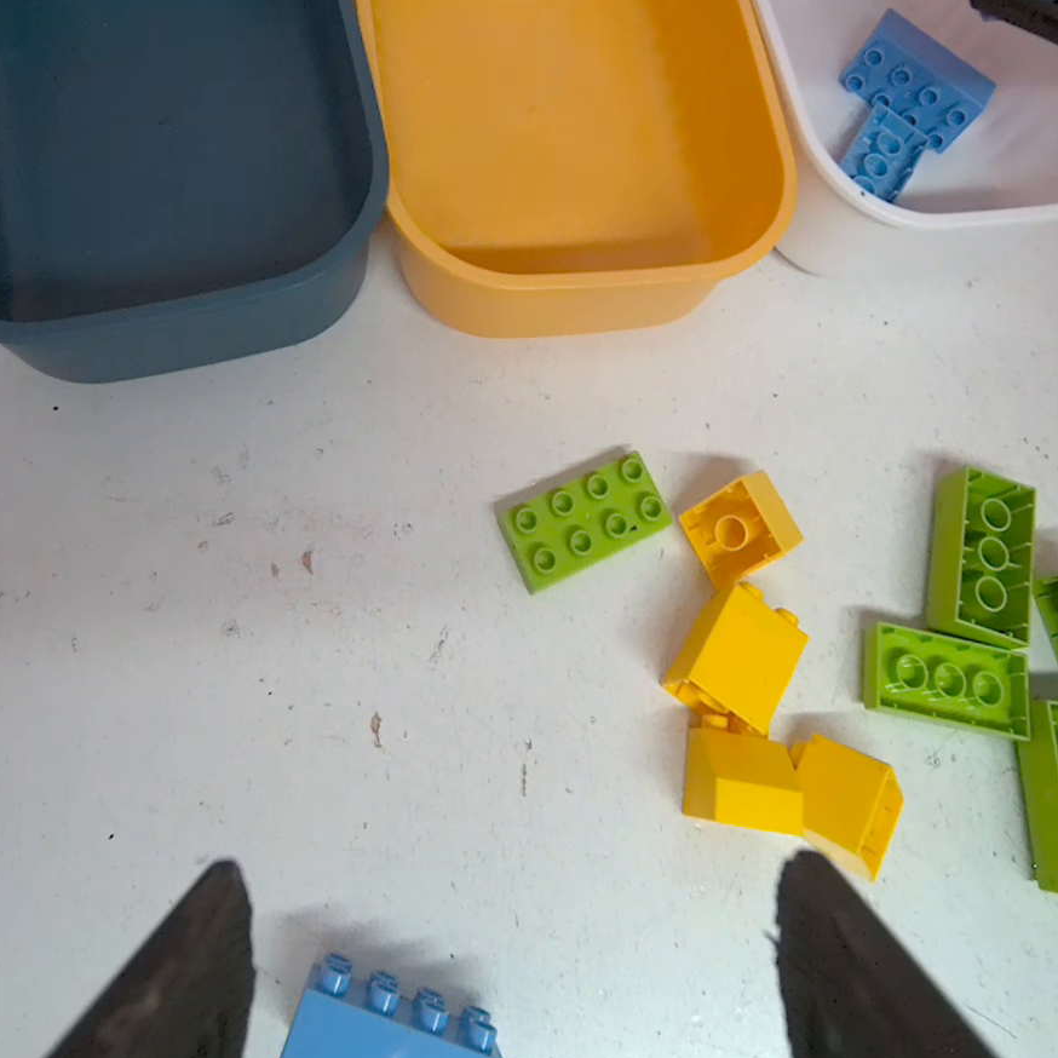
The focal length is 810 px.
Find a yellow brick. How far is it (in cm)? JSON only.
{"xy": [743, 788], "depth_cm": 27.7}
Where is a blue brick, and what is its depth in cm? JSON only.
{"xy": [389, 1046], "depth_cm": 24.0}
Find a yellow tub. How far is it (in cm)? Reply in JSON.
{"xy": [557, 17], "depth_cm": 40.6}
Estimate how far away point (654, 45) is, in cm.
40.5
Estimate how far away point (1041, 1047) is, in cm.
29.3
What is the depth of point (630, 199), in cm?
37.8
